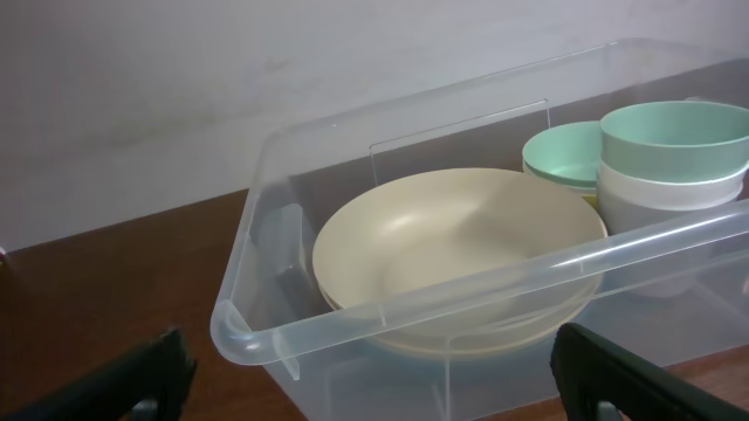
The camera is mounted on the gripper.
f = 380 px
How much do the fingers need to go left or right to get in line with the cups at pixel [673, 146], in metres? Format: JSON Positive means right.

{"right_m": 0.163}

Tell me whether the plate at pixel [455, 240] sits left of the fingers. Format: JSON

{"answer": false}

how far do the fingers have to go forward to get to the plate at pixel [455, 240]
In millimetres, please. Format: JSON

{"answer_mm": 225}

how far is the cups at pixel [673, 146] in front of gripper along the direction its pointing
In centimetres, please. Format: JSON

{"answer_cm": 13.0}

